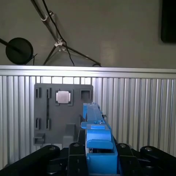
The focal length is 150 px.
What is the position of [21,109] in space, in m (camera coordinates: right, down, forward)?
(-0.236, 0.076, 0.503)

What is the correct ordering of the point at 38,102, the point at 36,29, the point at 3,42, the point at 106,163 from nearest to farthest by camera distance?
the point at 106,163
the point at 38,102
the point at 3,42
the point at 36,29

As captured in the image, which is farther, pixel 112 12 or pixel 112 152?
pixel 112 12

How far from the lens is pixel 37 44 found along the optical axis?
1284mm

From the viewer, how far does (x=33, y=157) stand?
0.097 metres

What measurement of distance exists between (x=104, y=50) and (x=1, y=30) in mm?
944

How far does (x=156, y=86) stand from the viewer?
0.548 meters

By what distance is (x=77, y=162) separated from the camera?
3.54 inches

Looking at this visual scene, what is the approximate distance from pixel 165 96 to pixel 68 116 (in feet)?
1.202

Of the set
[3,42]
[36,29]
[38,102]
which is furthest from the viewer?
[36,29]

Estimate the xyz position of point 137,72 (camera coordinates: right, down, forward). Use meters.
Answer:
(0.182, -0.057, 0.543)

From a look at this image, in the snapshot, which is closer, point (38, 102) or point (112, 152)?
point (112, 152)

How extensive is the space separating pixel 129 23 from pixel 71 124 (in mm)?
1227

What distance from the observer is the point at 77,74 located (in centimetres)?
52.2

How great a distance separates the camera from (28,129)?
503 millimetres

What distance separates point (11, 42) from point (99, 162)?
4.509 ft

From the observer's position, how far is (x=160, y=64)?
55.13 inches

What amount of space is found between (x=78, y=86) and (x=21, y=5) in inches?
47.28

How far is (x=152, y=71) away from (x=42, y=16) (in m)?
0.471

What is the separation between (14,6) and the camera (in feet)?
4.168

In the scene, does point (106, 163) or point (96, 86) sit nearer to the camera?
point (106, 163)

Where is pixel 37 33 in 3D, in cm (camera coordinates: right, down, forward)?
(-45.6, -49.2, 128.5)

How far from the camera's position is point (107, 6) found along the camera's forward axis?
1.365m
